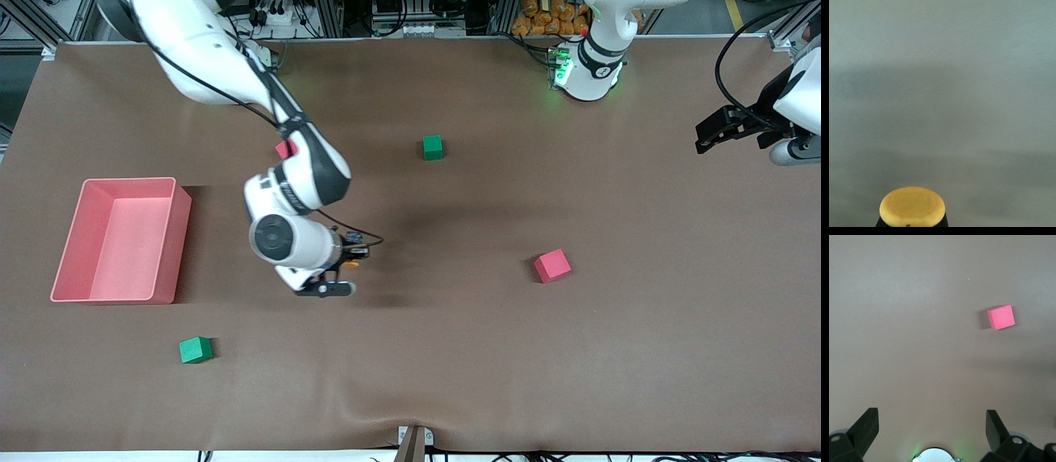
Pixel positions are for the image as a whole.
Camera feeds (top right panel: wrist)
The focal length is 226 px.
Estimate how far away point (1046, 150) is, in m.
0.22
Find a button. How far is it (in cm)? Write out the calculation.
Pixel: (912, 209)
Edges: (879, 208), (945, 208)
Size in the image = 945 - 879 = 66 px
Physical size ~ 4.0 cm
Depth = focal length * physical size / size in the image = 226 * 4.0 / 66 = 13.7 cm
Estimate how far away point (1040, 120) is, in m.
0.21
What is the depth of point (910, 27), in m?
0.21
